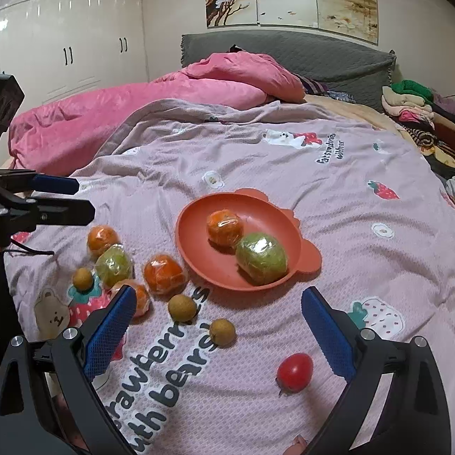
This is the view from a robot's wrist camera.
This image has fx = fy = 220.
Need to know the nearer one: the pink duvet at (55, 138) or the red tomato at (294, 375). the red tomato
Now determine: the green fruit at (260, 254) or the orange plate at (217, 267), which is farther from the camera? the orange plate
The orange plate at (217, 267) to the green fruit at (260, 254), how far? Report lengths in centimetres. 5.4 centimetres
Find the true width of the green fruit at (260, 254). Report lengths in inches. 1.7 inches
